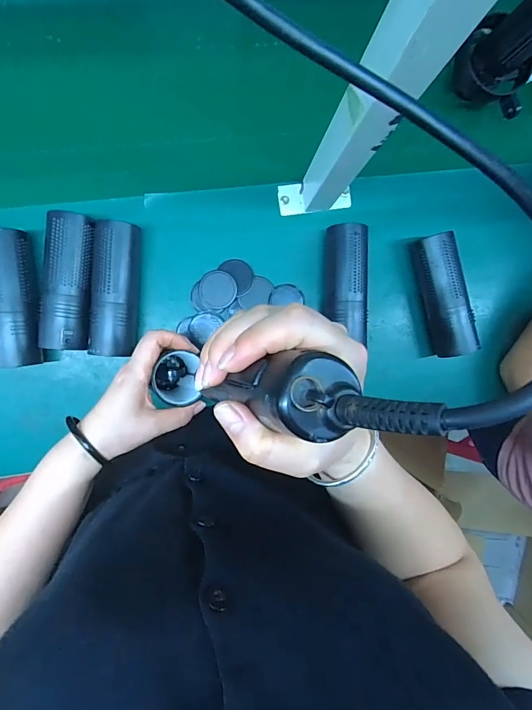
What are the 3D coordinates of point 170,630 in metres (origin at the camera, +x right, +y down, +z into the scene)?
(-0.042, 0.123, 0.172)

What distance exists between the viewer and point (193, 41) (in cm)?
50.9

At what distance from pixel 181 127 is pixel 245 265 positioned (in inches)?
9.08

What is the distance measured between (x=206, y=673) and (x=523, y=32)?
0.648 m

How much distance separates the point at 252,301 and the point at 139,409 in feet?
0.750

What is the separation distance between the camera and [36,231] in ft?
1.632

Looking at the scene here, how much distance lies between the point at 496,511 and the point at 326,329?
1.570 meters

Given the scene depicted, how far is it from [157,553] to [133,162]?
1.792ft

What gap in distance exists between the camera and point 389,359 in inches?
22.35

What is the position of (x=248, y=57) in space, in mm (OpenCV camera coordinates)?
(-23, -395, 512)

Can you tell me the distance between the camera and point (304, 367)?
0.149 meters

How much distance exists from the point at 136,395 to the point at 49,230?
10.07 inches

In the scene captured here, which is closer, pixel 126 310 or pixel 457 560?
pixel 457 560

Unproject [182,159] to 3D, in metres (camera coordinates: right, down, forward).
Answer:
(-0.124, -0.290, 0.571)

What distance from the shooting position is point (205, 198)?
511 millimetres

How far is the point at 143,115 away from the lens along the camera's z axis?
54.1 centimetres

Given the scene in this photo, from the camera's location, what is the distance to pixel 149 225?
0.510 metres

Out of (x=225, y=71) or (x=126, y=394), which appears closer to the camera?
(x=126, y=394)

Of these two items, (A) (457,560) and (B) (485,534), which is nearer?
(A) (457,560)

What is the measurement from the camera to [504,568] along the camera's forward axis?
1343 millimetres

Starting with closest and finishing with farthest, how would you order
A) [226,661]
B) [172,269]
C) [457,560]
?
[226,661]
[457,560]
[172,269]

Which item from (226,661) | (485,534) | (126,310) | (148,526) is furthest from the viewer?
(485,534)

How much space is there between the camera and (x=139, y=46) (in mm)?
505
